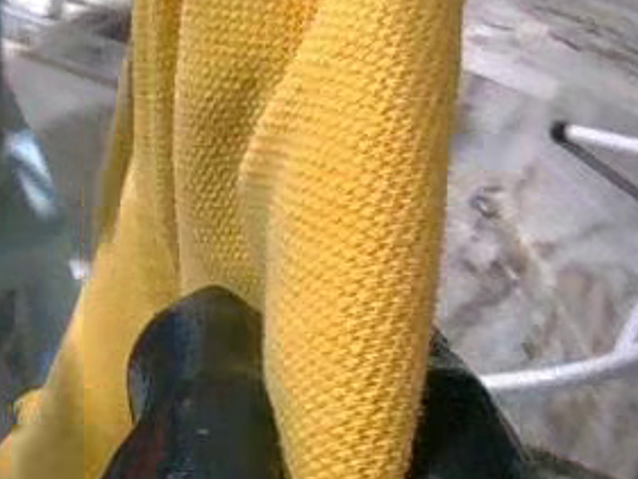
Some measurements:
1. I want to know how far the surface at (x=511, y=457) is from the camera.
Roughly 6.3 cm.
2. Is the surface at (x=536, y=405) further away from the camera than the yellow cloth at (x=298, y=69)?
yes
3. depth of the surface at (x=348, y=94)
That's 6.7 cm.
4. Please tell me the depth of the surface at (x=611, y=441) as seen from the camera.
Looks like 99.0 cm.
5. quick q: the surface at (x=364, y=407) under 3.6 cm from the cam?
no
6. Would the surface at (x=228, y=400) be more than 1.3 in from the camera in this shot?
yes
